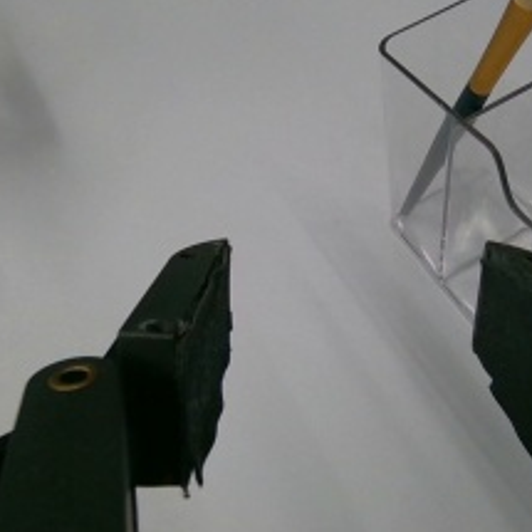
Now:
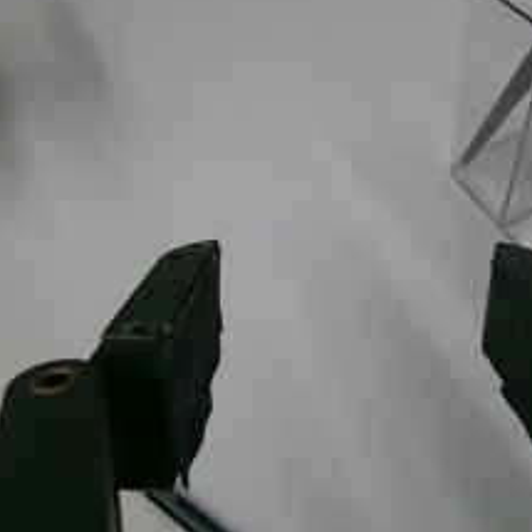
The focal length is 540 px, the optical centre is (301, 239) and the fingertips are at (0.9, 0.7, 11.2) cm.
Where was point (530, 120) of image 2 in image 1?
[450, 187]
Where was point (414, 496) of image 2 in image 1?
out of view
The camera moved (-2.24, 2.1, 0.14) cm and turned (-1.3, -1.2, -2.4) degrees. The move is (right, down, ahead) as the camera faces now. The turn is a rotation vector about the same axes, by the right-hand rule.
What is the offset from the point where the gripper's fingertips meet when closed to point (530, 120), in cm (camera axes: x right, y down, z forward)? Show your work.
In image 1: (450, 187)
Lens distortion: small
With the camera's turn undone = (450, 187) rotated by (1.3, 1.2, 2.4) degrees = (465, 181)
Parallax in x = 465 - 530 = -65 px
Pixels from centre = 465 - 301 = 164 px
Depth = (focal length * move right - pixels from centre * move ahead) / parallax = (540 * (-2.24) - 164 * 0.14) / (-65) = (-1209.6 - 22.96) / (-65) = -1232.56 / (-65) = 19.0 cm
Right of the camera = (x - centre x) * depth / focal length = (530 - 301) * 19.0 / 540 = 8.1 cm
Down from the camera = (y - centre y) * depth / focal length = (120 - 239) * 19.0 / 540 = -4.2 cm
Offset = (right, down, depth) - fingertips = (8.1, -4.2, 19.0) - (0.9, 0.7, 11.2) = (7.2, -4.9, 7.8) cm
Is that point where the fingertips would close? no
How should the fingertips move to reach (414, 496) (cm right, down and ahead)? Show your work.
In image 1: out of view, so can't triangulate
Estimated depth: about 18.5 cm
Right of the camera = (x - centre x) * depth / focal length = (414 - 301) * 18.5 / 540 = 3.9 cm
Down from the camera = (y - centre y) * depth / focal length = (496 - 239) * 18.5 / 540 = 8.8 cm
Offset = (right, down, depth) - fingertips = (3.9, 8.8, 18.5) - (0.9, 0.7, 11.2) = (3.0, 8.1, 7.3) cm
Is that point where the fingertips would close? no
